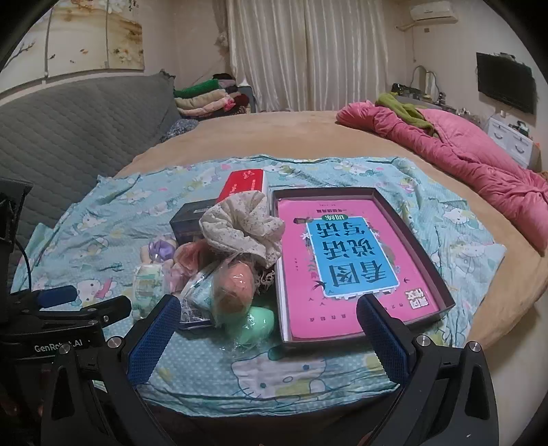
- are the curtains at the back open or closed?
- closed
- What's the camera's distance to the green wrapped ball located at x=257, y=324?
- That's 199 millimeters.
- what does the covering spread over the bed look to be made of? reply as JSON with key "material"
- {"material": "fabric"}
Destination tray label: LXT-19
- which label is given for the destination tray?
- LXT-19
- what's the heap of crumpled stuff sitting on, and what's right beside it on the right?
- It's on the light blue printed bedspread, next to the dark-rimmed tray with the pink inside.
